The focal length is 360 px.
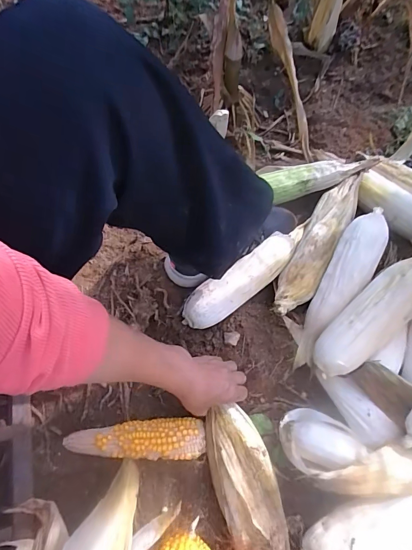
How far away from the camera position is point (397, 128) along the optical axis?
78.7 centimetres

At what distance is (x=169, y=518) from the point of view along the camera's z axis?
48.8 cm

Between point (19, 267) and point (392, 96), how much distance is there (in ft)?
2.953

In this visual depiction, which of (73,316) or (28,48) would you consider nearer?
(28,48)

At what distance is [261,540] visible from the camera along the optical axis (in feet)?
1.538

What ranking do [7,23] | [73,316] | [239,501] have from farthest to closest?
[239,501], [73,316], [7,23]

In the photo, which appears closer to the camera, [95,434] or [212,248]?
[212,248]

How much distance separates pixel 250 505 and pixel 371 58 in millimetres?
965

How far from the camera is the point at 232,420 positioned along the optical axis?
1.693 ft

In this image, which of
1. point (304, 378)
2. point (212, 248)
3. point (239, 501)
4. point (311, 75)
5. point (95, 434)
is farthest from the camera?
point (311, 75)

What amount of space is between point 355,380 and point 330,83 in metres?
0.660

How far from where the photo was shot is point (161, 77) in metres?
0.258

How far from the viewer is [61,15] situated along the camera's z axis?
0.220 meters

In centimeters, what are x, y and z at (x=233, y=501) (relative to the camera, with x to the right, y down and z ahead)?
(3.7, 30.6, 48.7)

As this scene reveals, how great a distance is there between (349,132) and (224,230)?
0.527 meters

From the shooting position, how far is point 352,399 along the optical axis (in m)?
0.552

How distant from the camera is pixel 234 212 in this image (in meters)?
0.441

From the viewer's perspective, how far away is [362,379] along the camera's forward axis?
1.782ft

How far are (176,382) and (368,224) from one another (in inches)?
15.69

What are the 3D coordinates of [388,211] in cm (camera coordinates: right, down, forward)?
(34.2, -11.9, 67.5)

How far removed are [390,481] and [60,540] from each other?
0.445 metres

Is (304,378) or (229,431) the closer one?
(229,431)

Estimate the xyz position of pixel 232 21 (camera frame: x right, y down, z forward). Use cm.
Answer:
(4.4, -42.5, 60.6)
